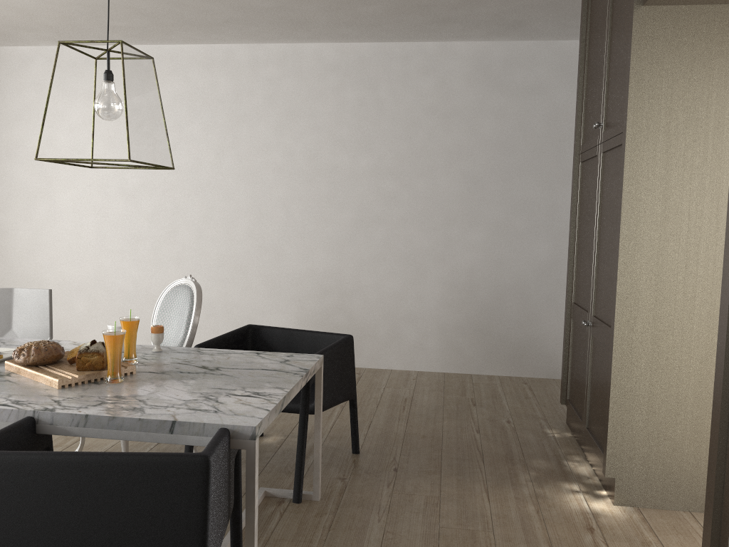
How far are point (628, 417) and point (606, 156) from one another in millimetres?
1140

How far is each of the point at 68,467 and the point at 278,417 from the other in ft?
7.17

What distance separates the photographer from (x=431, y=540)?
2.21 metres

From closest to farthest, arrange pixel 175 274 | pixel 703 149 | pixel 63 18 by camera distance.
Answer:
pixel 703 149, pixel 63 18, pixel 175 274

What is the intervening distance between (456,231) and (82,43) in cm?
315

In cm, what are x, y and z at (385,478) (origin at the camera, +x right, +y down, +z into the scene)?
(9, 88, 273)

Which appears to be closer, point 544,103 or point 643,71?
point 643,71

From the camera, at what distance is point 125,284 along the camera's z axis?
4935mm

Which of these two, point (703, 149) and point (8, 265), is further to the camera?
point (8, 265)

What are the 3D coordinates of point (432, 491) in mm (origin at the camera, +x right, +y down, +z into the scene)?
(281, 901, 2606)

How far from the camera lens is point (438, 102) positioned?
14.8 ft

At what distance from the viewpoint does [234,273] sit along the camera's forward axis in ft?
15.8

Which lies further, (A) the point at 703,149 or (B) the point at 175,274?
(B) the point at 175,274

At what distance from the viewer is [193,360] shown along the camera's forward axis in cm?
233

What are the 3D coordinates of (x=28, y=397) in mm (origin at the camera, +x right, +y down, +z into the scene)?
(-963, 354, 1811)

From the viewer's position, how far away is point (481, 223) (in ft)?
14.9

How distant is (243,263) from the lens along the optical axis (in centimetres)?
479

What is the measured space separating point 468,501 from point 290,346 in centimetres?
105

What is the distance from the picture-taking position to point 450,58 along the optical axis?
4.46m

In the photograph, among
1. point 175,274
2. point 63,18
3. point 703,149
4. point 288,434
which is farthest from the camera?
point 175,274

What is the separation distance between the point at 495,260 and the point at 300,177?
5.07 feet

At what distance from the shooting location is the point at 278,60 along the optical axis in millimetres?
4627

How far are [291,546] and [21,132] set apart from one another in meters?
4.24
